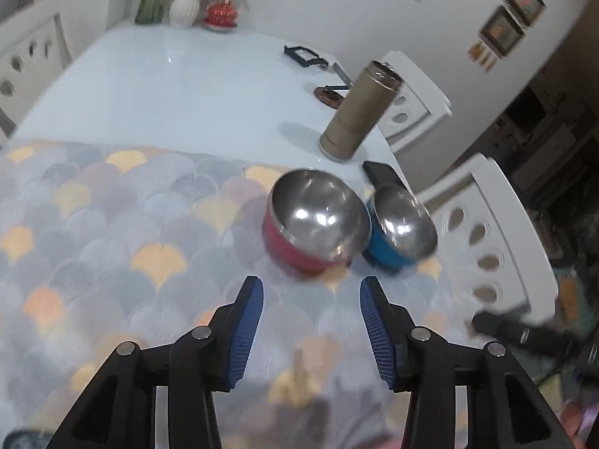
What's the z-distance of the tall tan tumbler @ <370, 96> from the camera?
It's roughly 37.0 cm from the lens.

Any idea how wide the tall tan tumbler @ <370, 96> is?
That'd be about 6.6 cm.

